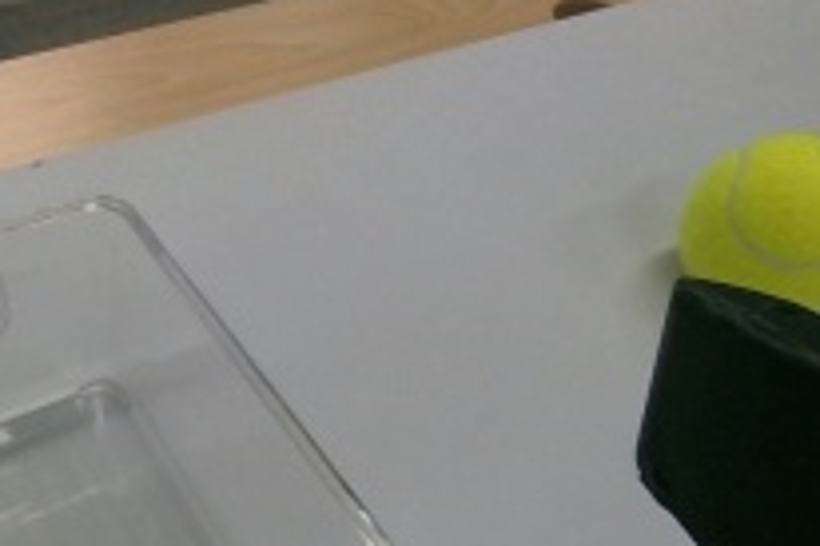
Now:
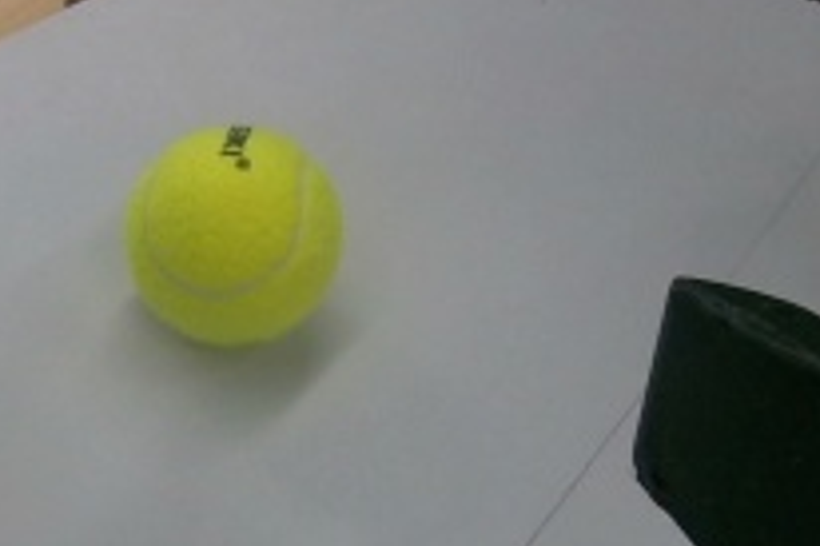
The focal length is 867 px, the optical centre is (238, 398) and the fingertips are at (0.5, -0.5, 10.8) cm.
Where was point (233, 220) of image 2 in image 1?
out of view
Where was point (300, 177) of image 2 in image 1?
out of view
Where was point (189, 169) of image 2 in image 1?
[790, 158]
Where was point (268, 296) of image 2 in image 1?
out of view
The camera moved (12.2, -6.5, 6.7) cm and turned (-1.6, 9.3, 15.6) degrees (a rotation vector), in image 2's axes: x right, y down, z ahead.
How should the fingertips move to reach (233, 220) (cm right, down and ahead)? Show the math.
In image 1: out of view, so can't triangulate
Depth by eye ≈ 23.7 cm
Right of the camera = (x - centre x) * depth / focal length = (233 - 238) * 23.7 / 867 = -0.1 cm
Down from the camera = (y - centre y) * depth / focal length = (220 - 398) * 23.7 / 867 = -4.9 cm
From the fingertips = (right, down, depth) - fingertips = (-0.1, -4.9, 23.7) - (0.5, -0.5, 10.8) = (-0.6, -4.4, 12.9) cm
Between the fingers? no
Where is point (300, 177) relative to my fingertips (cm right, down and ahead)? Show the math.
In image 1: out of view, so can't triangulate
Depth by eye ≈ 24.6 cm
Right of the camera = (x - centre x) * depth / focal length = (300 - 238) * 24.6 / 867 = 1.8 cm
Down from the camera = (y - centre y) * depth / focal length = (177 - 398) * 24.6 / 867 = -6.3 cm
From the fingertips = (right, down, depth) - fingertips = (1.8, -6.3, 24.6) - (0.5, -0.5, 10.8) = (1.3, -5.8, 13.8) cm
Between the fingers? no
